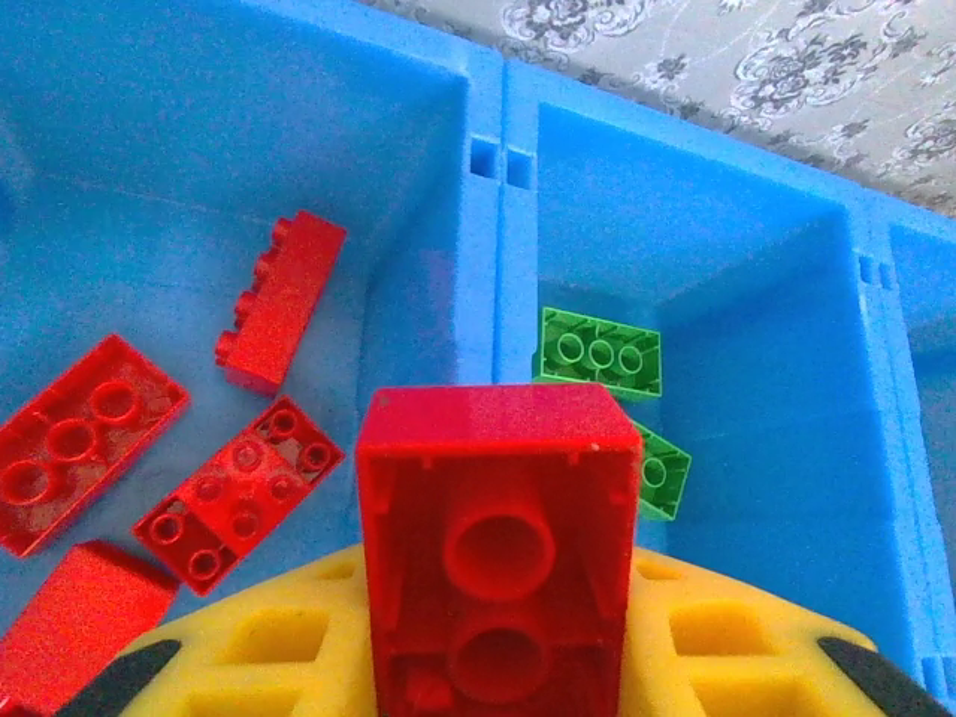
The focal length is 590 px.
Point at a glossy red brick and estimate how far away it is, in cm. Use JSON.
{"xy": [70, 441], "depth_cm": 18.2}
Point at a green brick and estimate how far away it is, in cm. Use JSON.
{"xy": [665, 466], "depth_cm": 26.9}
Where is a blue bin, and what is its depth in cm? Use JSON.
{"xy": [499, 190], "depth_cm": 15.7}
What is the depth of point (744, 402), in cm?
25.4
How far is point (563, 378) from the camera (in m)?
0.254
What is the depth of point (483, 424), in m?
0.066
